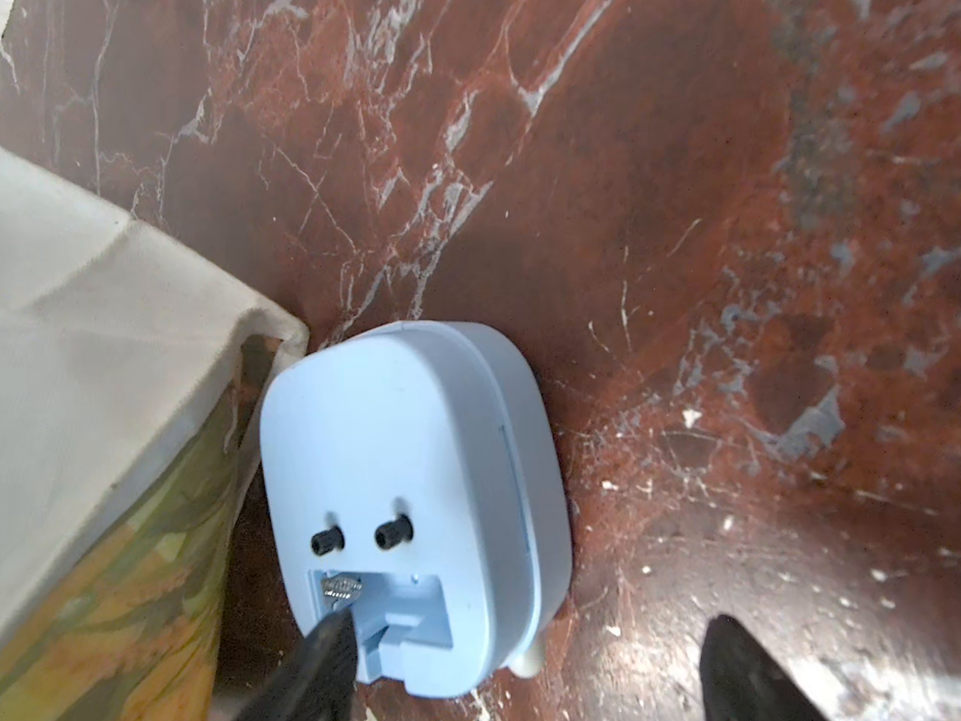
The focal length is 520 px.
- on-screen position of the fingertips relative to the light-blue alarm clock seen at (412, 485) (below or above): Below
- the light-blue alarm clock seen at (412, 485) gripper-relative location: Left by 2.8 cm, up by 0.1 cm and forward by 3.6 cm
